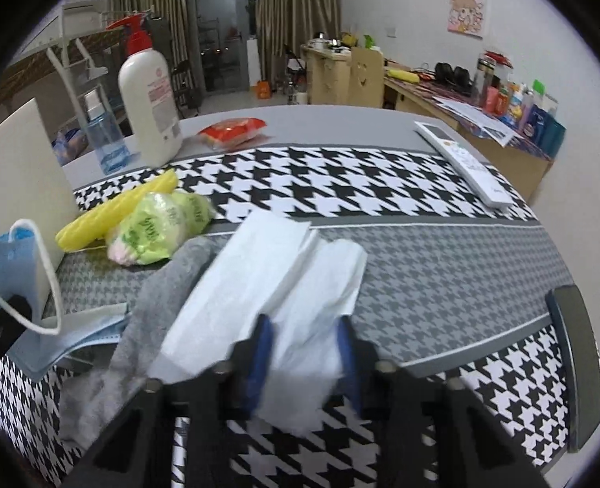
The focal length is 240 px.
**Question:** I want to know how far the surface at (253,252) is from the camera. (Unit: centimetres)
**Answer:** I'd estimate 13.8 cm.

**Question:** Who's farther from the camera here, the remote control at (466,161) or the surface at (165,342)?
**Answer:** It would be the remote control at (466,161).

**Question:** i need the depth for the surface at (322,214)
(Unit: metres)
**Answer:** Depth: 0.186 m.

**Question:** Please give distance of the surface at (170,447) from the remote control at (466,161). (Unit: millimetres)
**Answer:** Roughly 341 mm.

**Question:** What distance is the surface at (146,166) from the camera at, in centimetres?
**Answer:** Roughly 25.5 cm.

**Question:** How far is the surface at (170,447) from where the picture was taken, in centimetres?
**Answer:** Estimated at 4.6 cm.

